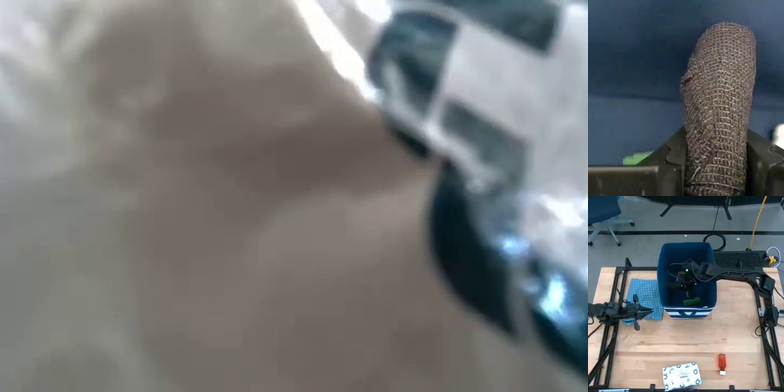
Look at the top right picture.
For the black bar located at (720, 81) and the point at (650, 98), whose distance to the camera is larger? Return JSON. Answer: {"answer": "point at (650, 98)"}
Depth-wise, the point at (607, 107) or the point at (723, 87): which comes first? Return JSON. Answer: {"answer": "point at (723, 87)"}
depth of the point at (633, 151)
Give it in m. Return JSON. Answer: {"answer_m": 0.218}
Which is further off, the point at (652, 59) or the point at (671, 124)? Return JSON. Answer: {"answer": "point at (671, 124)"}
Camera distance of the point at (735, 58) (m)? Return JSON. Answer: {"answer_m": 0.082}
